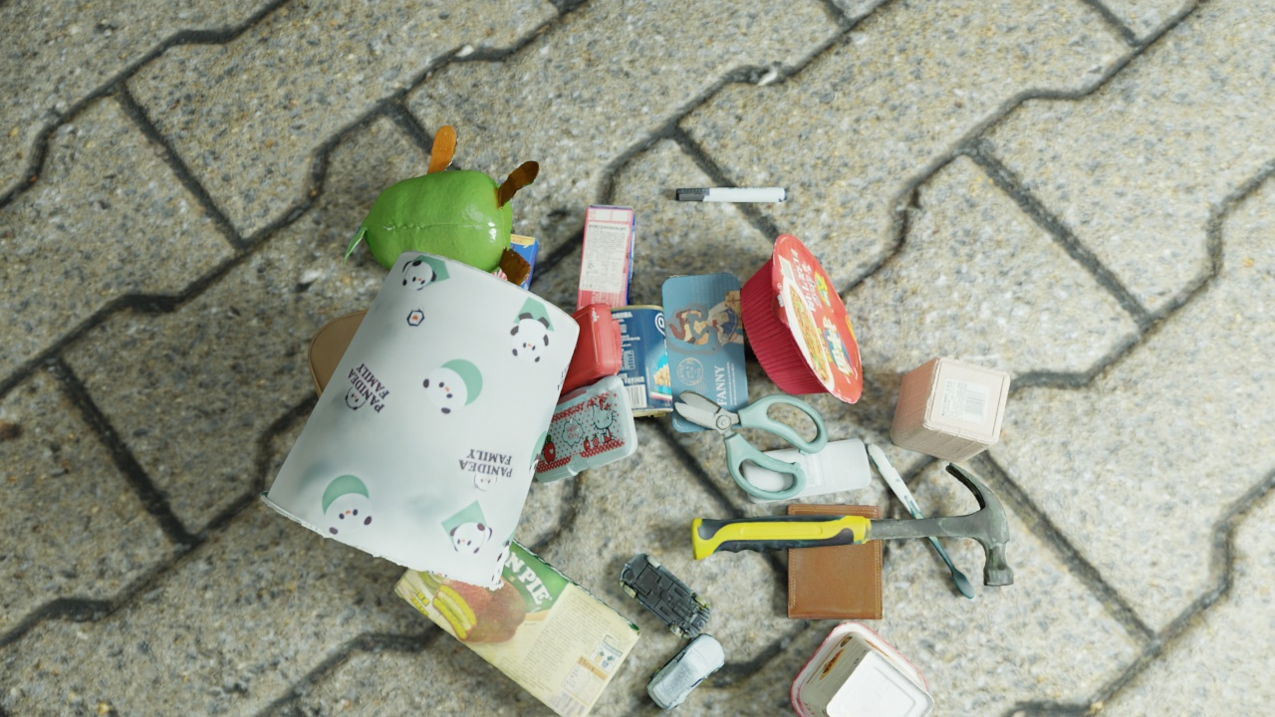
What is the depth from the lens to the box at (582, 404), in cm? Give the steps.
Edges: (601, 303), (560, 480)
True span parallel to the image plane ~ 18.9 cm
Apparent span = sqrt((601 - 560)**2 + (480 - 303)**2) = 182 px
Focal length ~ 910 px
Depth = focal length * true span / apparent span = 910 * 18.9 / 182 = 94.5 cm
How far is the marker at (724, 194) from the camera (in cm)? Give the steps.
Edges: (675, 194), (786, 194)
True span parallel to the image plane ~ 13.0 cm
Apparent span = 786 - 675 = 111 px
Depth = focal length * true span / apparent span = 910 * 13.0 / 111 = 106.6 cm
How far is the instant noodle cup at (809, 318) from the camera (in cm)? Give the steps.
Edges: (776, 240), (857, 402)
True span parallel to the image plane ~ 19.3 cm
Apparent span = sqrt((857 - 776)**2 + (402 - 240)**2) = 181 px
Depth = focal length * true span / apparent span = 910 * 19.3 / 181 = 97.0 cm
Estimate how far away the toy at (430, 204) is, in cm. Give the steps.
Edges: (347, 246), (531, 267)
True span parallel to the image plane ~ 20.6 cm
Apparent span = sqrt((531 - 347)**2 + (267 - 246)**2) = 185 px
Depth = focal length * true span / apparent span = 910 * 20.6 / 185 = 101.3 cm
